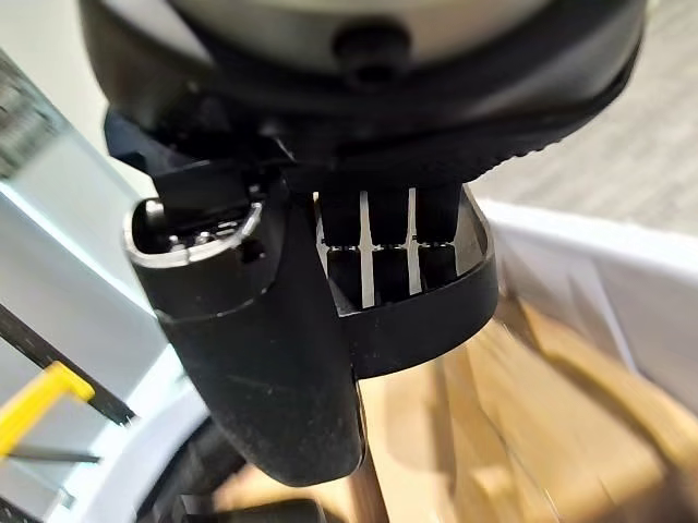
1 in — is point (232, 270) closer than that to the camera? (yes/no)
No
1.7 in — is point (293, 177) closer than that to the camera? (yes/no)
No
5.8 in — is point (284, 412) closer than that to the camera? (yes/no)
Yes
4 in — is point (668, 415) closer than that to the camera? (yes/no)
No
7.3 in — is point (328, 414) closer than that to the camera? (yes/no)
Yes
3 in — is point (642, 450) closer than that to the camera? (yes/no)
No
